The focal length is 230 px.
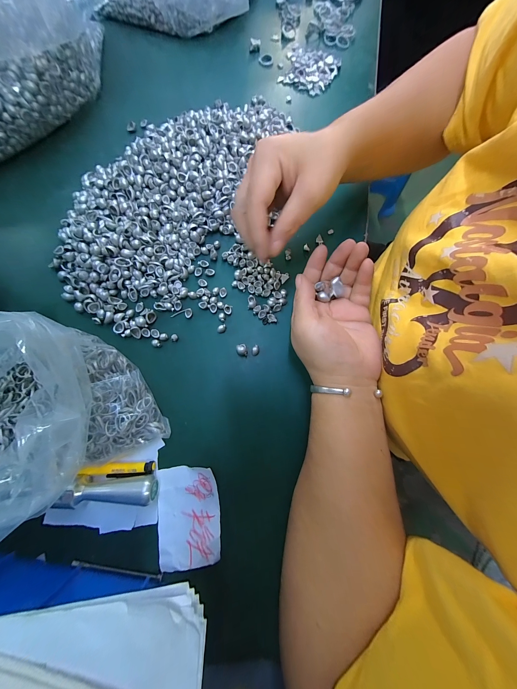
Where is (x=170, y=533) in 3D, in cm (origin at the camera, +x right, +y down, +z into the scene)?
(-7.4, 15.8, 19.3)

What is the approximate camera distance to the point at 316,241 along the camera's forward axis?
27.5cm

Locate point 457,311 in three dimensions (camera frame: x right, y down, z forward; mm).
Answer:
(137, -23, 160)

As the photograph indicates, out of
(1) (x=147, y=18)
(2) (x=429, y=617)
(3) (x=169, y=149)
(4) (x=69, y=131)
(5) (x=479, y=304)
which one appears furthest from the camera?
(1) (x=147, y=18)

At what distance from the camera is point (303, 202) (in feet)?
0.62

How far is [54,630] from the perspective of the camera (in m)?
0.10

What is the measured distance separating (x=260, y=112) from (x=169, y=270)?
25.9 centimetres

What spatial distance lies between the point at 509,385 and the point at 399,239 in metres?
0.16

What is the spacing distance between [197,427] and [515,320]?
0.24m

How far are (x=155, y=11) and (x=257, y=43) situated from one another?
0.519 ft

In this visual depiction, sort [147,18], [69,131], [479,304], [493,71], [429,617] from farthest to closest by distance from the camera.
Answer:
1. [147,18]
2. [69,131]
3. [493,71]
4. [479,304]
5. [429,617]

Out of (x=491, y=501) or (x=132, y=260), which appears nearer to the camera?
(x=491, y=501)

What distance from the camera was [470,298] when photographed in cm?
15.1

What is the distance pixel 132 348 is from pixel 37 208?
8.81 inches

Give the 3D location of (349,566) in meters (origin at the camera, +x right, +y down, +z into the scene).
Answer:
(0.056, 0.137, 0.142)

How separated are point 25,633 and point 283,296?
26.8 cm

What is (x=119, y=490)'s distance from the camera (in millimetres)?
189

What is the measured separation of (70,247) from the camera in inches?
10.13

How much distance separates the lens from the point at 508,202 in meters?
0.15

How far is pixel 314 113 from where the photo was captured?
0.33 m

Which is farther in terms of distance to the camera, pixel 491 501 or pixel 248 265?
pixel 248 265

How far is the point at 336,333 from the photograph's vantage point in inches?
7.13
